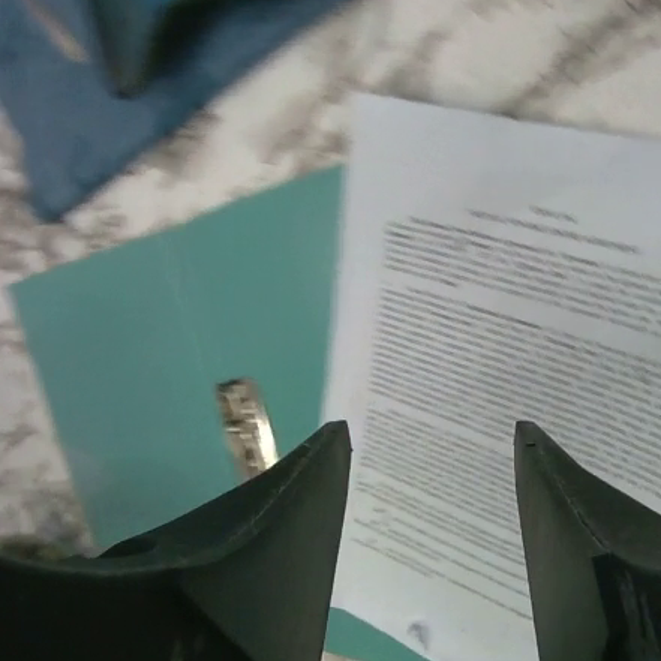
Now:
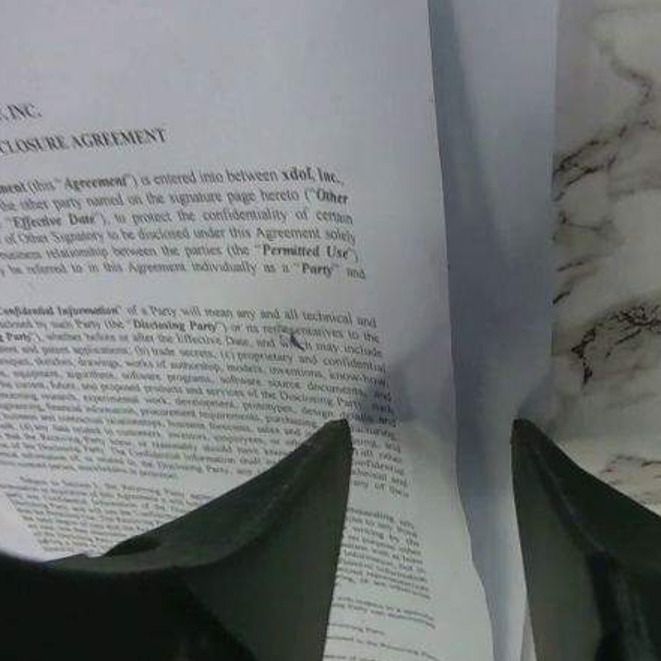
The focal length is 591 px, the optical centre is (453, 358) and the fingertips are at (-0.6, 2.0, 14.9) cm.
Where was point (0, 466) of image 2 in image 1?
[380, 396]
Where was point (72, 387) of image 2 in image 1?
[474, 362]
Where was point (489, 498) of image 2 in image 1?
out of view
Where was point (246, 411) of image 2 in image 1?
[582, 411]
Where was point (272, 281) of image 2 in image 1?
[653, 341]
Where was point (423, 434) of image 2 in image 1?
out of view
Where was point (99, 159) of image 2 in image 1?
[591, 251]
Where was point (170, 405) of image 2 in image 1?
[531, 392]
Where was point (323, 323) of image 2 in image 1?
out of view
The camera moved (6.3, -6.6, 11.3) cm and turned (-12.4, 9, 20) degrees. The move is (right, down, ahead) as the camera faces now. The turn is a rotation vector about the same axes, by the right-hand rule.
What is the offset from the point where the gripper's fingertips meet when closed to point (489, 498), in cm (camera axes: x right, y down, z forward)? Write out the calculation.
Match in image 1: out of view, so can't triangulate
Depth: about 16.5 cm
Right of the camera = (x - centre x) * depth / focal length = (489 - 453) * 16.5 / 591 = 1.0 cm
Down from the camera = (y - centre y) * depth / focal length = (498 - 358) * 16.5 / 591 = 3.9 cm
Offset = (right, down, depth) - fingertips = (1.0, 3.9, 16.5) - (-0.6, 2.0, 14.9) = (1.6, 1.9, 1.6) cm
Between the fingers? no
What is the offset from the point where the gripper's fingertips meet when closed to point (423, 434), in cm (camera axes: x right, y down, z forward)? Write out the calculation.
Match in image 1: out of view, so can't triangulate
Depth: about 15.7 cm
Right of the camera = (x - centre x) * depth / focal length = (423 - 453) * 15.7 / 591 = -0.8 cm
Down from the camera = (y - centre y) * depth / focal length = (434 - 358) * 15.7 / 591 = 2.0 cm
Offset = (right, down, depth) - fingertips = (-0.8, 2.0, 15.7) - (-0.6, 2.0, 14.9) = (-0.2, 0.0, 0.8) cm
Between the fingers? yes
